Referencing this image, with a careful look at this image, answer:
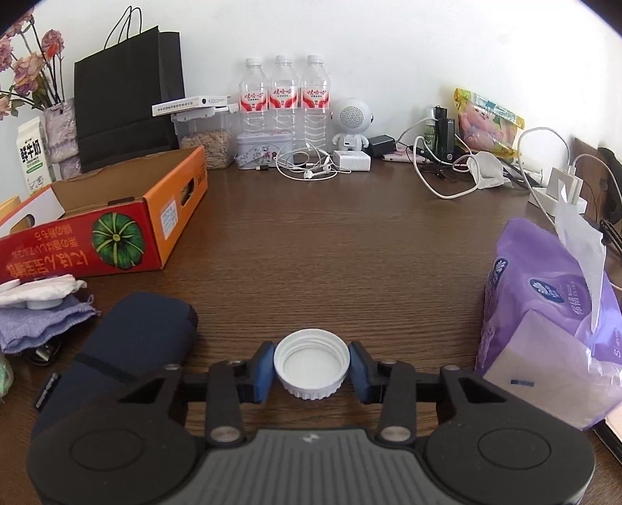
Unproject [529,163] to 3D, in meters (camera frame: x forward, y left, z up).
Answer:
(0.582, -0.572, 0.251)

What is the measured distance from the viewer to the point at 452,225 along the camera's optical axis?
324 mm

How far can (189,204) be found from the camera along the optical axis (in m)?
0.329

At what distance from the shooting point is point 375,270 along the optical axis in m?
0.243

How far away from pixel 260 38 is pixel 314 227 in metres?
0.487

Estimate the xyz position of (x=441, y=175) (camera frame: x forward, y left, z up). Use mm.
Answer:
(496, -244, 149)

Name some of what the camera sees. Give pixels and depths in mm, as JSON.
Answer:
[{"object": "worktop", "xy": [350, 240], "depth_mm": 287}, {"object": "white wall", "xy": [409, 45], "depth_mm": 502}]

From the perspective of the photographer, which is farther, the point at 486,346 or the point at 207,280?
the point at 207,280

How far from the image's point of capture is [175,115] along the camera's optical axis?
1.530 ft

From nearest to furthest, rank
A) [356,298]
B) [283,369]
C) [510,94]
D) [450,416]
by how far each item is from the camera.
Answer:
[450,416], [283,369], [356,298], [510,94]

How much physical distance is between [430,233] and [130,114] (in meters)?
0.585

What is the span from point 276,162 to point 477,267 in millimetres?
391

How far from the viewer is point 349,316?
19.7 centimetres

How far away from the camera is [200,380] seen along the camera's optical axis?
0.269 ft

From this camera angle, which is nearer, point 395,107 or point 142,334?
point 142,334

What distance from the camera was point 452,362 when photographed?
0.159 metres

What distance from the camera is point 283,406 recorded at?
138 millimetres

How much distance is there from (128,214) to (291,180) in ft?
0.924
